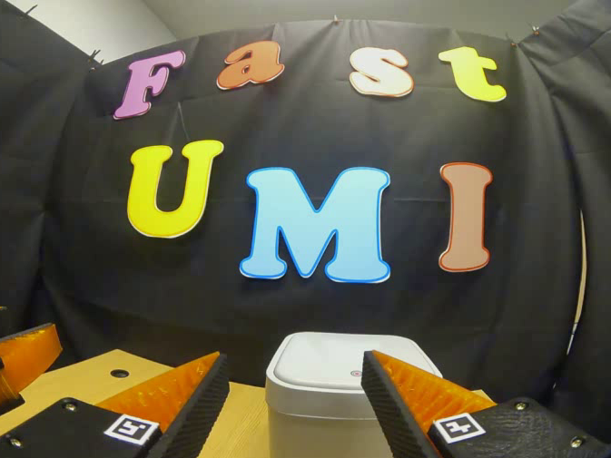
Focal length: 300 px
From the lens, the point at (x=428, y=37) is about 27.5 in away.
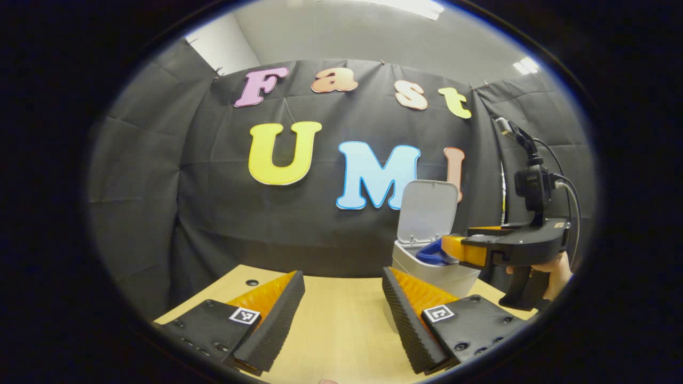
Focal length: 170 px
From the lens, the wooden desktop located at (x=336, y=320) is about 17.2 in away.
